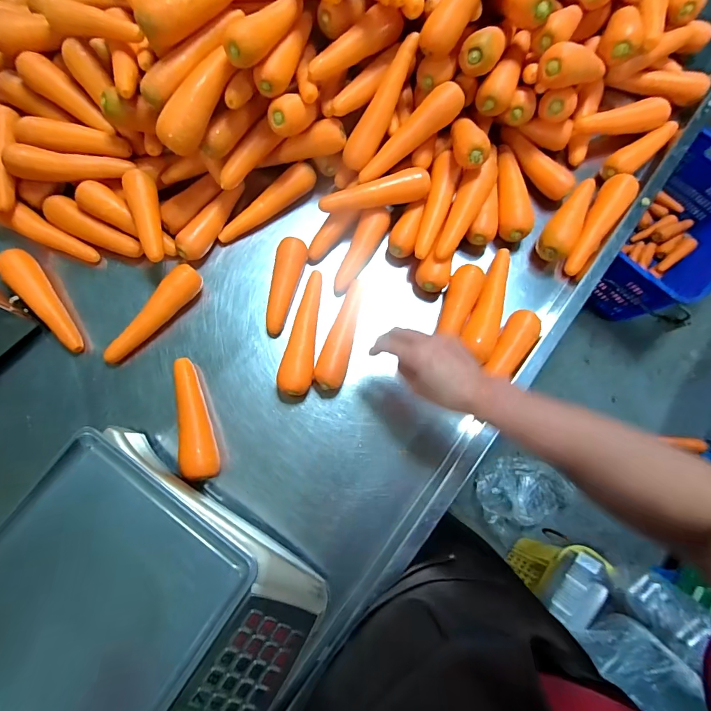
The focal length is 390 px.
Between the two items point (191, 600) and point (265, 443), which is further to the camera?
point (265, 443)

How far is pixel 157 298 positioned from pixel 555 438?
50.3cm

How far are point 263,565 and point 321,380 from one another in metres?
0.223

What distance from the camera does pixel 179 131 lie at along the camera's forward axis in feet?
1.550

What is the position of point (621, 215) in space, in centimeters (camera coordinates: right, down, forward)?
(40.5, -21.6, 62.1)

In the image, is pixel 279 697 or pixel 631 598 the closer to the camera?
pixel 279 697

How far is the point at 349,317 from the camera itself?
21.62 inches

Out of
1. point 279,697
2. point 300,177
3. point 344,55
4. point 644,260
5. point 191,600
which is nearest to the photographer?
point 191,600

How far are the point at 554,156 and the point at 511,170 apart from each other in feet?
0.434

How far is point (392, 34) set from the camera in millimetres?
543

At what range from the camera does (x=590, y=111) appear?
0.691 metres

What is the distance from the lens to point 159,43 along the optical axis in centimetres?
45.0

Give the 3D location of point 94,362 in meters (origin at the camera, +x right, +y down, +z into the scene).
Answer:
(-0.377, 0.010, 0.538)

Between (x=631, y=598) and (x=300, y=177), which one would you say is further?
(x=631, y=598)

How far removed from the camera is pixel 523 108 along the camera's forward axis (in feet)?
1.946

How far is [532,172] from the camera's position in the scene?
0.654 metres

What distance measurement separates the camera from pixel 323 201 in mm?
565

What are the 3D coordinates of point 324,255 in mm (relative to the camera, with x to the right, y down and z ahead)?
(-50, -156, 599)

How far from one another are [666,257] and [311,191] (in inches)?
61.11

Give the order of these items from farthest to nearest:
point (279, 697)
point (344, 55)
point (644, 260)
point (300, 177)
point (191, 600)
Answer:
point (644, 260) > point (300, 177) > point (344, 55) > point (279, 697) > point (191, 600)

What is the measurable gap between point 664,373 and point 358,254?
141.7 cm

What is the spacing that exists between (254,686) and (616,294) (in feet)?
4.883

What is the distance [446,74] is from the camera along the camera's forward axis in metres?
0.551
